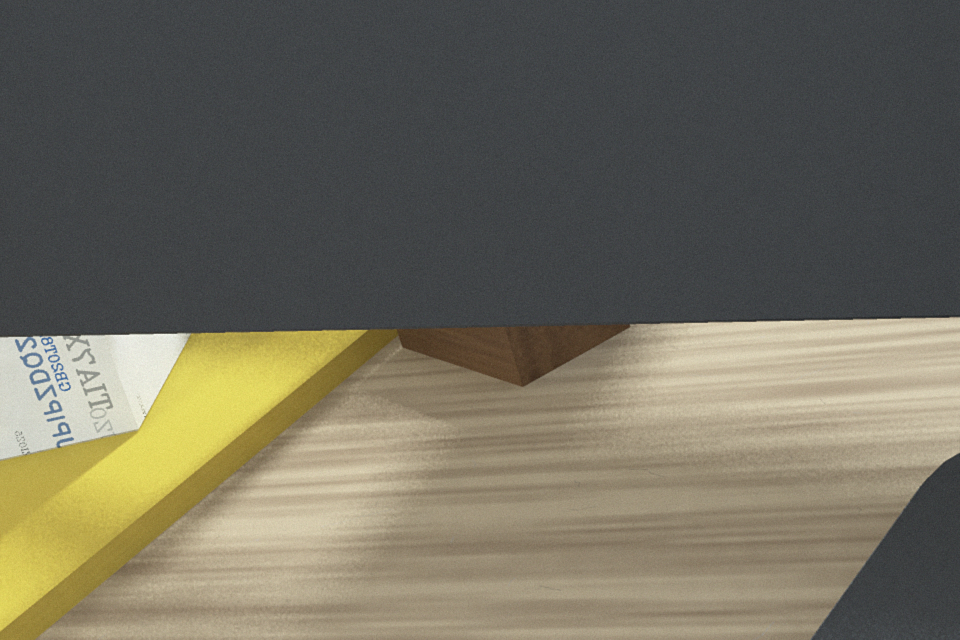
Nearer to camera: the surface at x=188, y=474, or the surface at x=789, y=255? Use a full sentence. Of the surface at x=789, y=255 and the surface at x=188, y=474, the one nearer the lens is the surface at x=789, y=255.
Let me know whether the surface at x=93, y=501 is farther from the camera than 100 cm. nope
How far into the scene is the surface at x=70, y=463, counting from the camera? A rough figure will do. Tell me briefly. The camera depth at the surface at x=70, y=463 is 60 cm.
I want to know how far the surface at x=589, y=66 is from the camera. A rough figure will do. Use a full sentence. The picture puts the surface at x=589, y=66 at a depth of 37 cm.
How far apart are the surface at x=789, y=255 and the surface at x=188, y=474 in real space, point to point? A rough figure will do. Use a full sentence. The surface at x=789, y=255 and the surface at x=188, y=474 are 25 cm apart.
